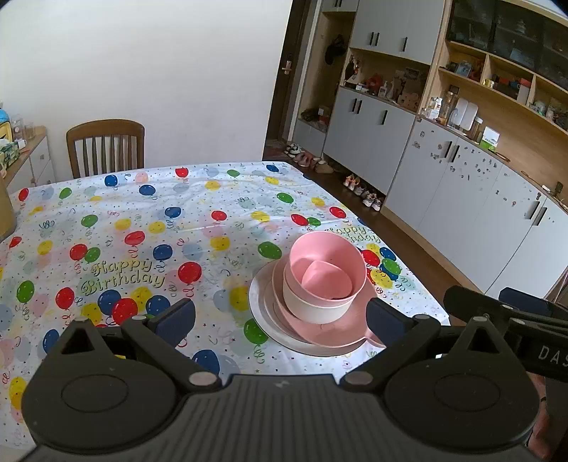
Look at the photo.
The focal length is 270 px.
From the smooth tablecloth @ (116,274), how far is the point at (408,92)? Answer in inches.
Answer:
104.3 inches
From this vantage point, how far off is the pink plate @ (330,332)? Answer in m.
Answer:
0.367 meters
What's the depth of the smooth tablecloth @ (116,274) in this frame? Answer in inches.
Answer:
15.8 inches
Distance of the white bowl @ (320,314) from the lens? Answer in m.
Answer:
0.353 meters
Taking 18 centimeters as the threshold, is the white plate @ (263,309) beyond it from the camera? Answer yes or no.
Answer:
yes
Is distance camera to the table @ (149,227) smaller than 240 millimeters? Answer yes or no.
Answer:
no
